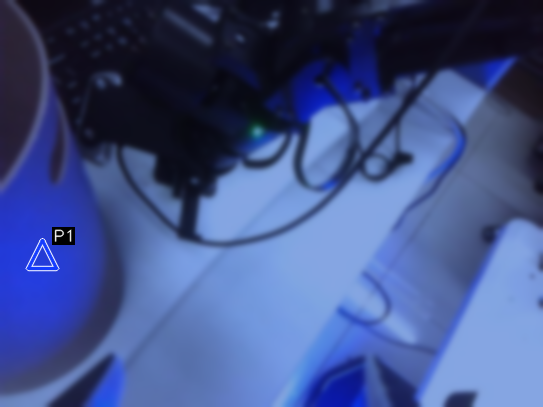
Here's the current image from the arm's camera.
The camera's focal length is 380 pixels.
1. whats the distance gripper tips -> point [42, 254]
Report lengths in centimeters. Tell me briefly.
Approximately 13.4 cm.
